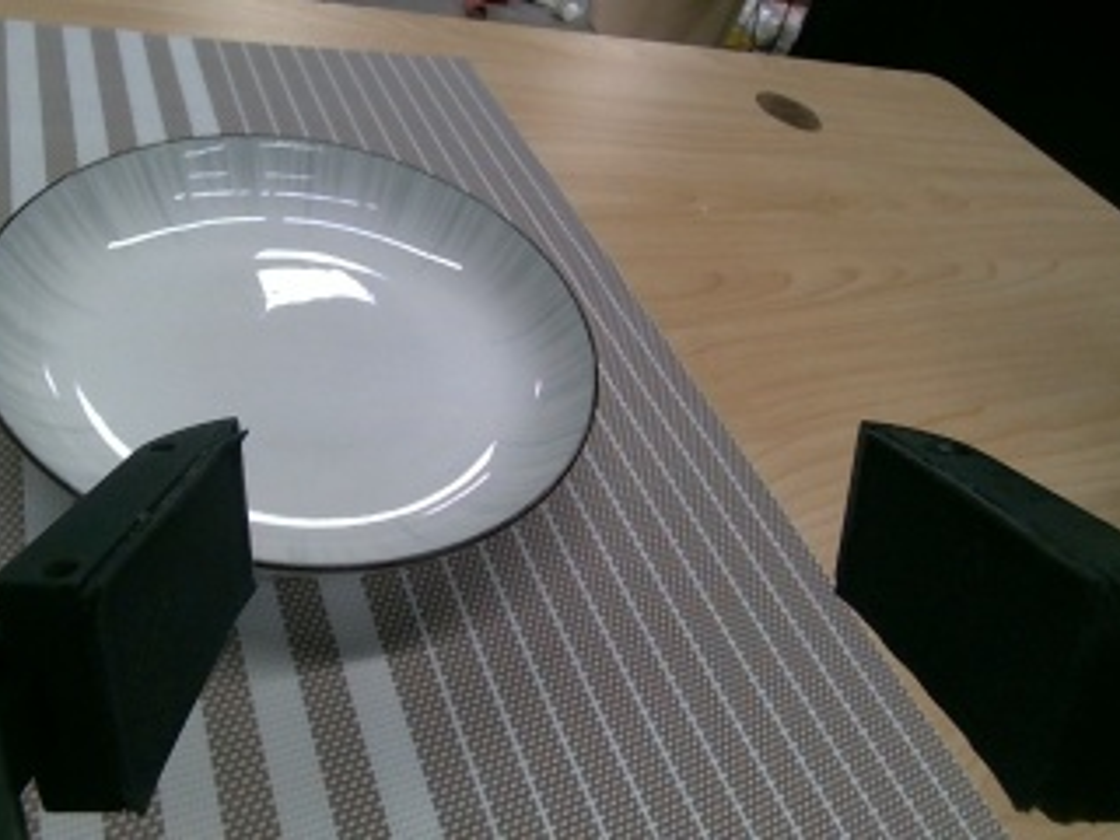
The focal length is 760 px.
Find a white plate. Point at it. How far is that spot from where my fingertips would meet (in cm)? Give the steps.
Where the fingertips would meet: at (544, 470), depth ≈ 11.4 cm
White plate: at (264, 281), depth ≈ 26.6 cm
Forward = object depth - fingertip depth = 26.6 - 11.4 = 15.2 cm
Right of the fingertips ≈ -8.5 cm
Down from the fingertips ≈ -5.6 cm
Straight-line distance = √(forward² + right² + down²) = √(15.2² + (-8.5)² + (-5.6)²) = 18.3 cm
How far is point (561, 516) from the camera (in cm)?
23.9
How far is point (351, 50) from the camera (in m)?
0.404
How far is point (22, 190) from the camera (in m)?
0.269
